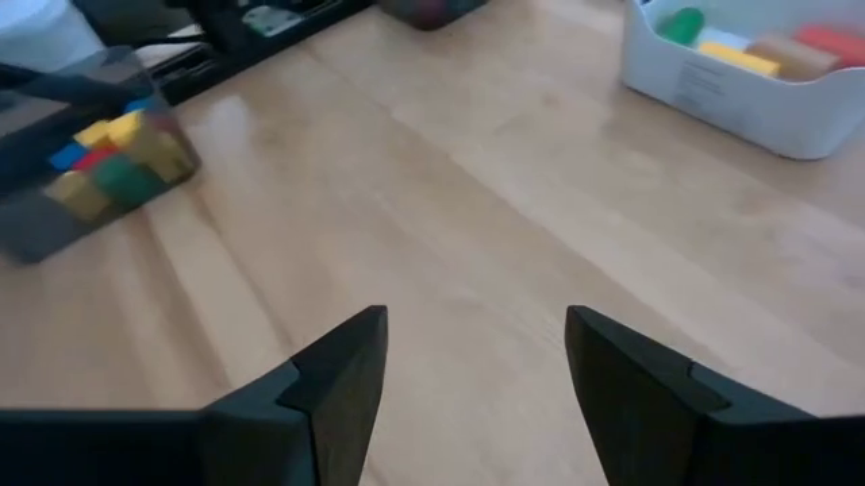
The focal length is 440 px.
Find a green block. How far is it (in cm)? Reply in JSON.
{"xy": [130, 184], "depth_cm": 39.5}
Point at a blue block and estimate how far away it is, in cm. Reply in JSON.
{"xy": [73, 150], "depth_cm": 41.5}
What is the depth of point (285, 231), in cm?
36.1
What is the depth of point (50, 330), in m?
0.337
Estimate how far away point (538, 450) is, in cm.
23.6
